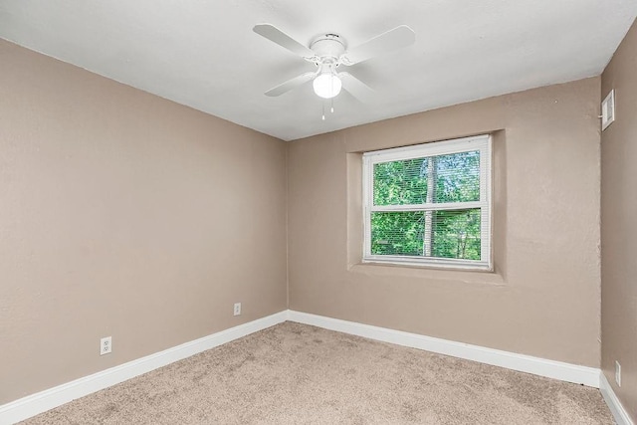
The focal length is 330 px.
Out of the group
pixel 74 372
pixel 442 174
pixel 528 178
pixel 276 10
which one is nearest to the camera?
pixel 276 10

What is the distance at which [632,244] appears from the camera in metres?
1.75

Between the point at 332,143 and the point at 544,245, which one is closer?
the point at 544,245

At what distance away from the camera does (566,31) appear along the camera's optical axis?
1.78 metres

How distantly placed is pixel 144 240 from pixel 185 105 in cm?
122

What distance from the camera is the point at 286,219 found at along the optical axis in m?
4.00

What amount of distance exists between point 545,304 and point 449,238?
943 mm

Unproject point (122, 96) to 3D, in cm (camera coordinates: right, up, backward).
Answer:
(-146, 87, -243)

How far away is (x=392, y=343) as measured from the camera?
316cm

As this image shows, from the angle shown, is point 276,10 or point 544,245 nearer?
point 276,10

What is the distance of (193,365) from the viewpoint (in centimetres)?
265

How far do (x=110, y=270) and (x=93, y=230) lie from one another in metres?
0.31

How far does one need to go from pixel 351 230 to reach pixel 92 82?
2585 mm

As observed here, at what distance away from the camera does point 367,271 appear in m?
3.41

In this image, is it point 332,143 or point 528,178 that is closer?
point 528,178

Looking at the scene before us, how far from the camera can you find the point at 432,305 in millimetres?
2996

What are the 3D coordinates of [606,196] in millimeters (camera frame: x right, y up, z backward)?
(1932, 107, -2188)

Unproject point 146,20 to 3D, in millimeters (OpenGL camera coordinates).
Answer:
(-886, 991, -1684)

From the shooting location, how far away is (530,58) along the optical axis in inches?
82.4

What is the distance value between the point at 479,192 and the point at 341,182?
1366 mm

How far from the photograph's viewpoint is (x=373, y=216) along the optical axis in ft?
12.1

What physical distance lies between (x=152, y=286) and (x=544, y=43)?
10.4ft

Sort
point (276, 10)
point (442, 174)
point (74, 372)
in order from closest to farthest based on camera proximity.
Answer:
1. point (276, 10)
2. point (74, 372)
3. point (442, 174)
